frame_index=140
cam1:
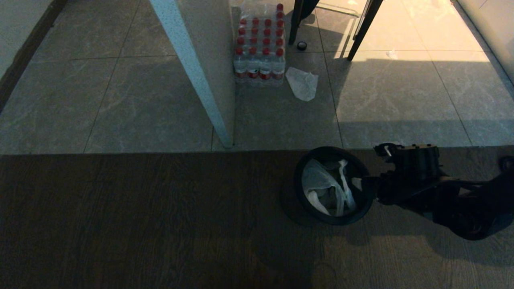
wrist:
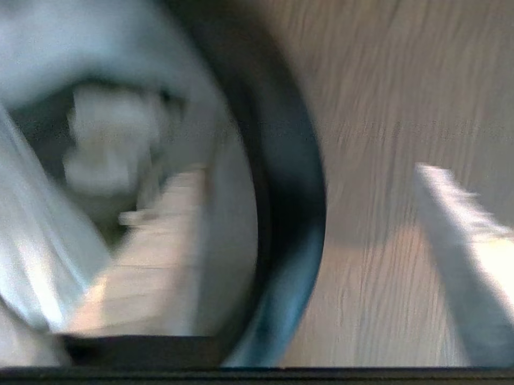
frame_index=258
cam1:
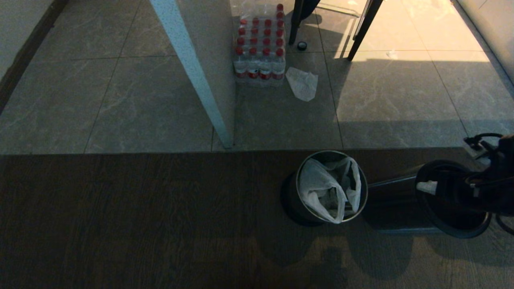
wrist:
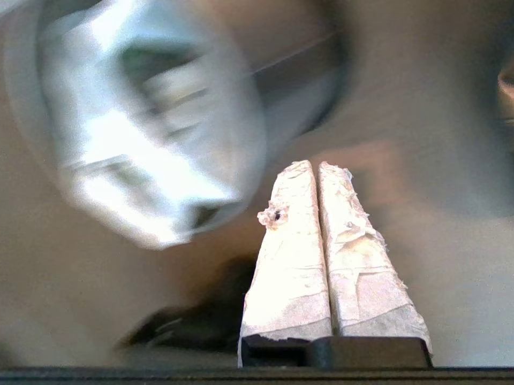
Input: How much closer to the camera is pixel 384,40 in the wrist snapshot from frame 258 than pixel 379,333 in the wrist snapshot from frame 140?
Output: 2.8 in
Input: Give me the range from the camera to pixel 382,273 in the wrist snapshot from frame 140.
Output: about 18.7 in
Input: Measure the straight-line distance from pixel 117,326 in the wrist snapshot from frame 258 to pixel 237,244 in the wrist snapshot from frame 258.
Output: about 22.1 in
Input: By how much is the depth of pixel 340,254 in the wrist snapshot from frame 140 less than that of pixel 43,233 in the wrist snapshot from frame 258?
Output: 17.9 in
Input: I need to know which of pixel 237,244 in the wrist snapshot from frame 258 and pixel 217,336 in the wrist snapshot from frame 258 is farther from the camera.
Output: pixel 237,244 in the wrist snapshot from frame 258
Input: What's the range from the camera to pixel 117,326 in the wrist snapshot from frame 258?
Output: about 40.2 in
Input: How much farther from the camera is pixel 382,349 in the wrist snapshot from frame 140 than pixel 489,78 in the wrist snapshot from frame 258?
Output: 4.3 in
